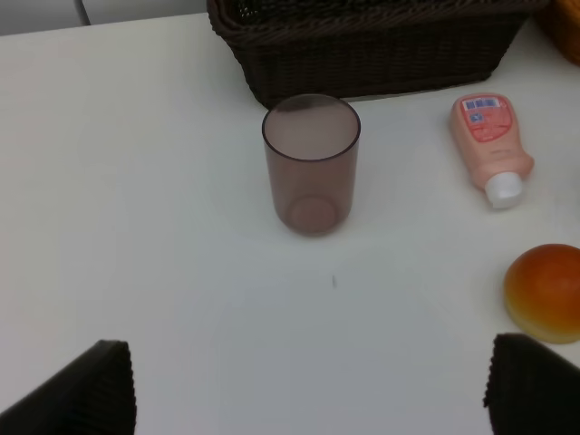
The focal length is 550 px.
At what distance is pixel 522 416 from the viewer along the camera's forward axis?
0.106 metres

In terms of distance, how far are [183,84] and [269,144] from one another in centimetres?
22.2

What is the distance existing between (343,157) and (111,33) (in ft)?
1.246

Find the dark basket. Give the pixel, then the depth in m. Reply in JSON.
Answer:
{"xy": [362, 45], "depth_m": 0.467}

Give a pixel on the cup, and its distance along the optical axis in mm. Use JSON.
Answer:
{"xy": [311, 163], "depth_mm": 357}

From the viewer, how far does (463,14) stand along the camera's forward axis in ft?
1.454

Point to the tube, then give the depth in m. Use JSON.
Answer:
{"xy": [490, 145], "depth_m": 0.443}

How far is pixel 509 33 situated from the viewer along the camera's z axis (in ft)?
1.561

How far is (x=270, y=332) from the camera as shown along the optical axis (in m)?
0.386

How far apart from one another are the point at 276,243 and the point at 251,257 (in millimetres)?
24

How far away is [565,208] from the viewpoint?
444mm

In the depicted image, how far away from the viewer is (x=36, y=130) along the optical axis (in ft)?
1.696

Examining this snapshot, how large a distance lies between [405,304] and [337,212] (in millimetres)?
83

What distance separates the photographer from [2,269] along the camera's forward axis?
0.423 meters

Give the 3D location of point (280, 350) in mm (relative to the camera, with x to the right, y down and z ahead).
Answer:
(-10, 89, 378)

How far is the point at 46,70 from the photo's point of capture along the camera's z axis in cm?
57.3

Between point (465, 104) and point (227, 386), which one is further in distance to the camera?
point (465, 104)

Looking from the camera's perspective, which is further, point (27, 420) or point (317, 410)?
point (317, 410)

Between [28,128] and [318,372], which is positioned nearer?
[318,372]

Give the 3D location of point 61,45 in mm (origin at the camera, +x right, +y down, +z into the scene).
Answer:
(-251, -189, 598)
